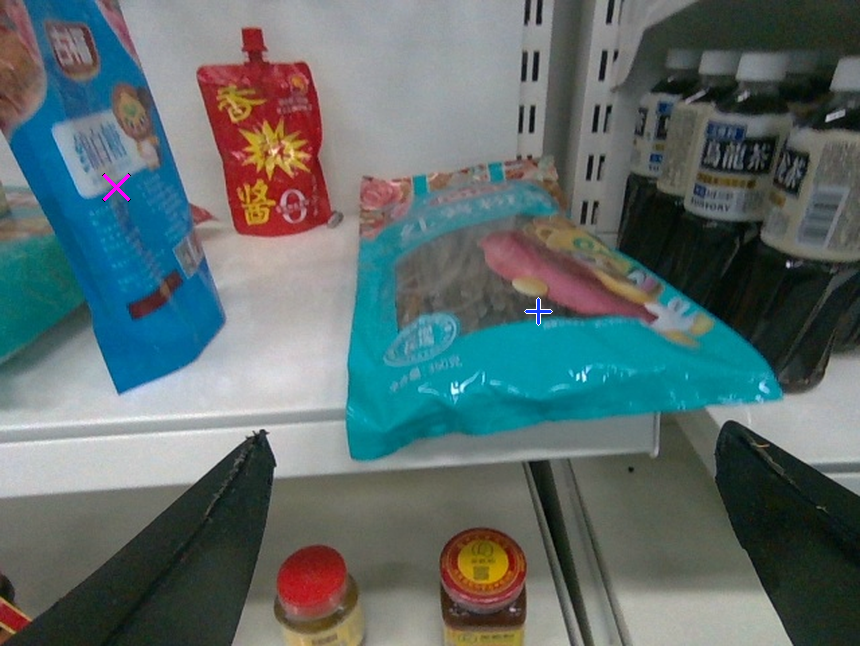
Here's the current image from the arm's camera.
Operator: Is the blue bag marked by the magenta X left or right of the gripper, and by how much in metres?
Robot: Something like 0.176 meters left.
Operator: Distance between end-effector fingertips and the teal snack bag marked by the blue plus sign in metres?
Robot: Around 0.192 meters, I'd say.
